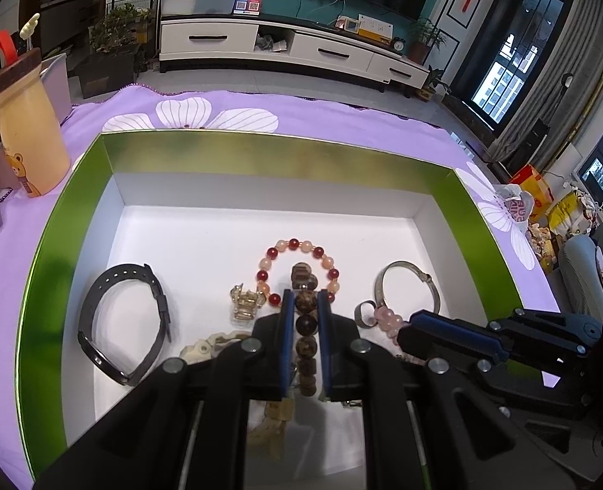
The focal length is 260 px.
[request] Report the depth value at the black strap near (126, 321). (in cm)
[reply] 12.7cm, roughly.
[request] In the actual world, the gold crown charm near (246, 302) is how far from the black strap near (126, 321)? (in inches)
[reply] That's roughly 3.2in.
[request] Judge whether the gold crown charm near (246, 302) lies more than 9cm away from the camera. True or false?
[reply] true
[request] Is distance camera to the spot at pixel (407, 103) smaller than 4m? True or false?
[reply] true
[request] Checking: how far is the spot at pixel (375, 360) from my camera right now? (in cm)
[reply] It's about 7.2cm away.
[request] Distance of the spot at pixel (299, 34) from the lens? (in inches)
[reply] The camera is 46.5in from the spot at pixel (299, 34).
